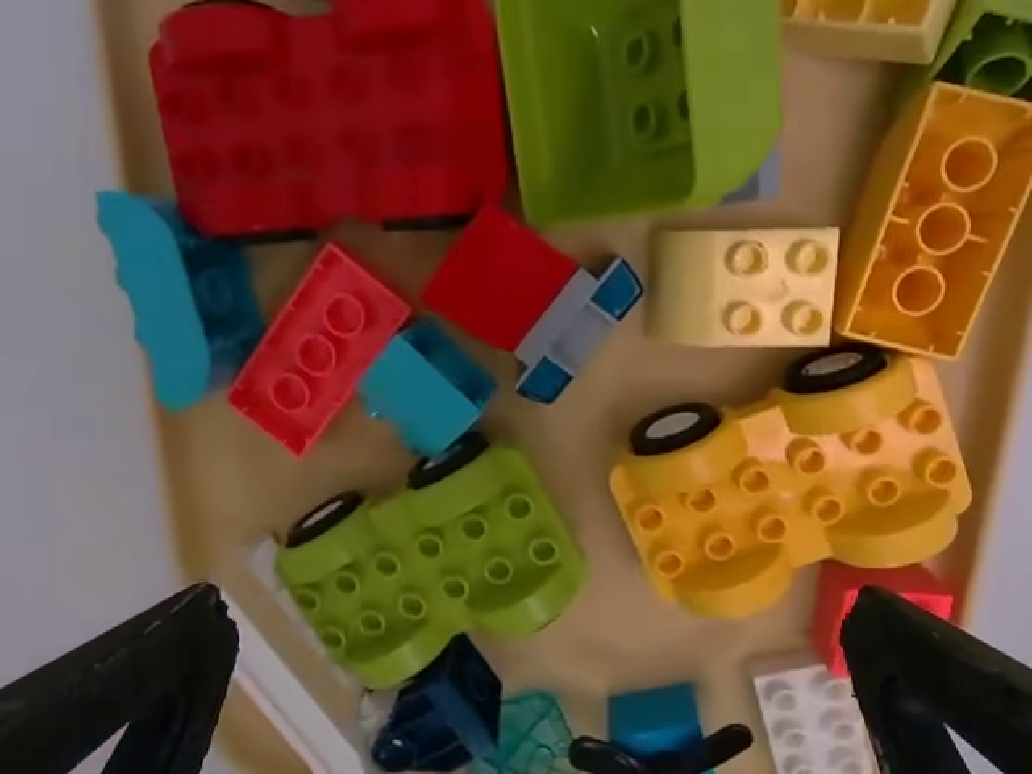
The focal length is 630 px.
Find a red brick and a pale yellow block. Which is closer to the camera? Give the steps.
Red brick: pixel (320, 349), depth ≈ 19.7 cm
Pale yellow block: pixel (744, 289), depth ≈ 17.1 cm
Comparison: 17.1 < 19.7
Closer to the camera: pale yellow block
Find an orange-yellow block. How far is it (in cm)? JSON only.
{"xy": [939, 226], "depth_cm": 16.2}
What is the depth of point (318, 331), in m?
0.195
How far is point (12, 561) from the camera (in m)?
0.245
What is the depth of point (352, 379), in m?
0.196
